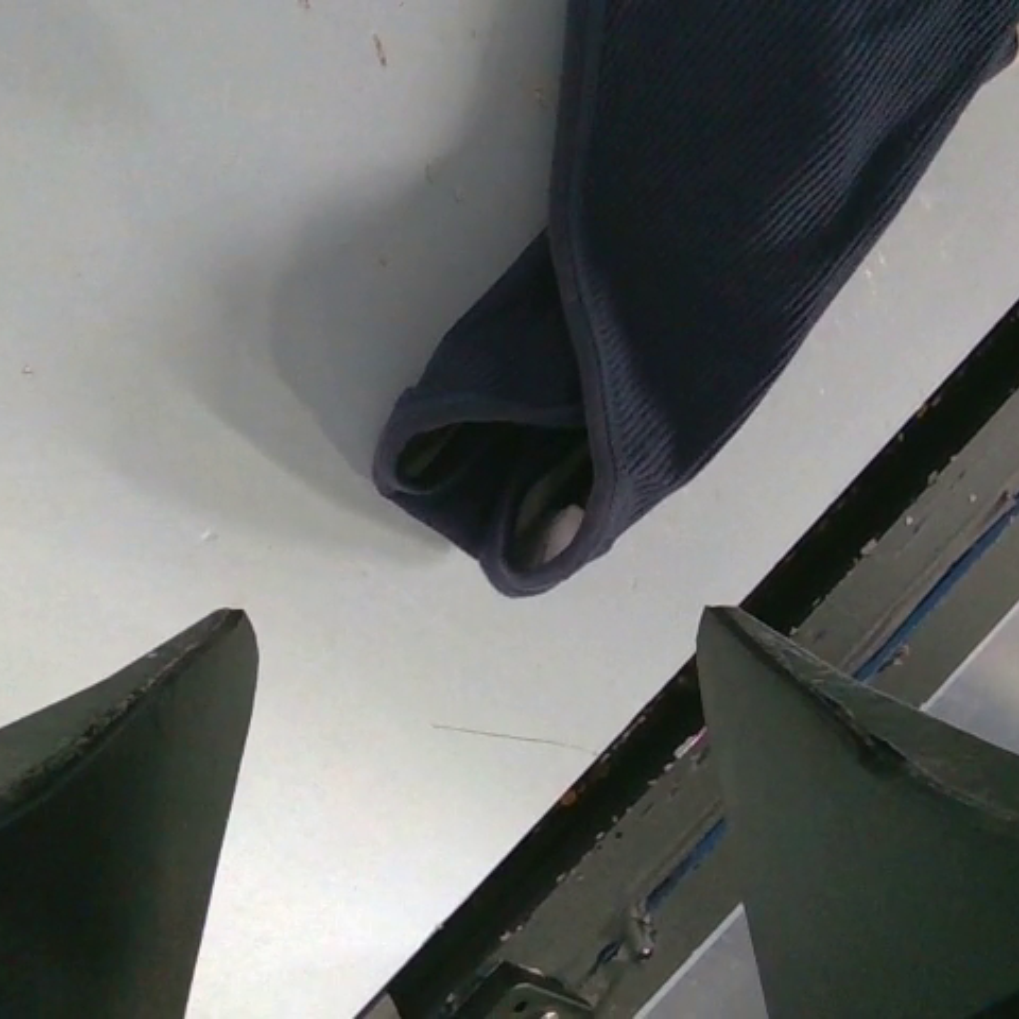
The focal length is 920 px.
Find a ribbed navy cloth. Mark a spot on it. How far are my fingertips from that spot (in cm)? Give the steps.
Where the fingertips would meet: at (472, 628), depth ≈ 14.9 cm
Ribbed navy cloth: at (758, 115), depth ≈ 18.9 cm
Forward = object depth − fingertip depth = 18.9 − 14.9 = 4.0 cm
Right of the fingertips ≈ 5.9 cm
Down from the fingertips ≈ -10.1 cm
Straight-line distance = √(forward² + right² + down²) = √(4.0² + 5.9² + (-10.1)²) = 12.4 cm
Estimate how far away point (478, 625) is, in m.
0.265
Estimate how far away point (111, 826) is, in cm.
9.2
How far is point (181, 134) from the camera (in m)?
0.172
